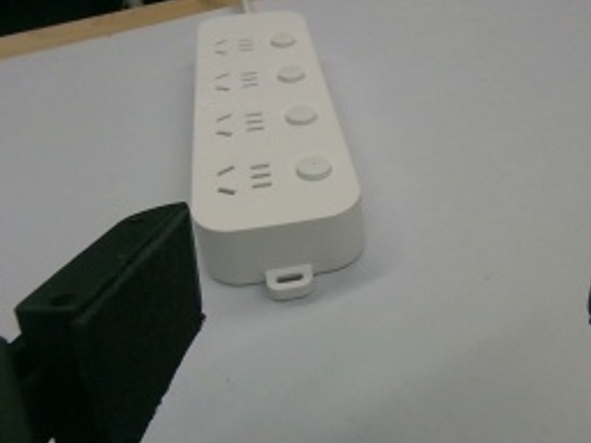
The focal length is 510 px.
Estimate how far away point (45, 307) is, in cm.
6.7
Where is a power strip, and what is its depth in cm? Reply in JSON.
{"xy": [274, 179], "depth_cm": 21.2}
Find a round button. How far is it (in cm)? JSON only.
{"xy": [316, 165], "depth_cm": 21.5}
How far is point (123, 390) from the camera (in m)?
0.075
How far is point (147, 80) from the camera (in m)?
0.334
